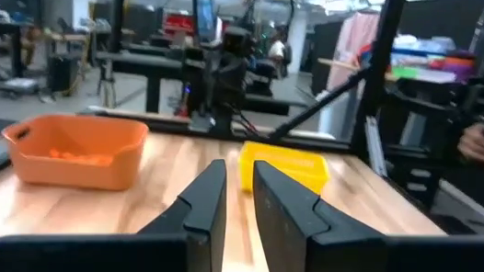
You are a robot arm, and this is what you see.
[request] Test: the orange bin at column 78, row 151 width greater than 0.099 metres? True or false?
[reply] true
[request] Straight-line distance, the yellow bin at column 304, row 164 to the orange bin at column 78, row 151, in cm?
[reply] 43.5 centimetres
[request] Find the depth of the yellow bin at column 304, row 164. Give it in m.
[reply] 0.581 metres
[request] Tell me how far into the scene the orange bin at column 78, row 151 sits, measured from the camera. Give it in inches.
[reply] 22.3 inches
